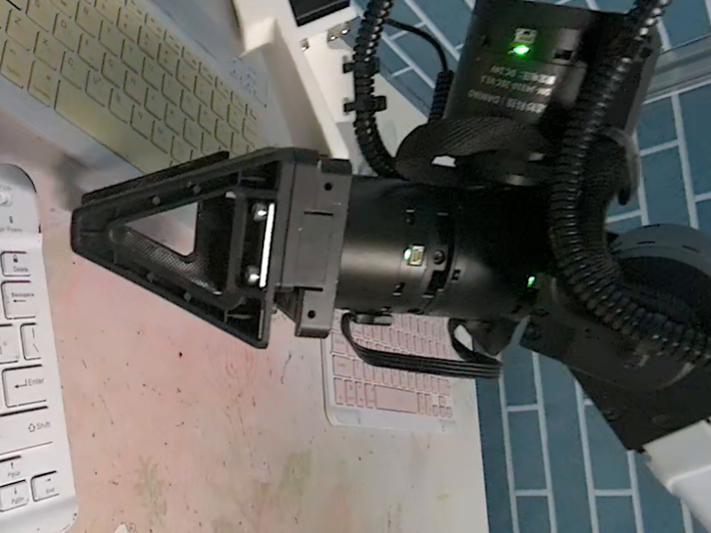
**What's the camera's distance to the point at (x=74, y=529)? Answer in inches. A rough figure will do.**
11 in

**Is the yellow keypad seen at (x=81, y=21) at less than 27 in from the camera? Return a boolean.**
true

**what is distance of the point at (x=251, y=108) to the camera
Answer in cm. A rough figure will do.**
49 cm

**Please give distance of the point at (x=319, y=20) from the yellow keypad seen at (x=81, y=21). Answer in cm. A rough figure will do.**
14 cm

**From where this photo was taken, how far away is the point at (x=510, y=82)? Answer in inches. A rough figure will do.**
10 in

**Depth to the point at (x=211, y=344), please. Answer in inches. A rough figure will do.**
16 in

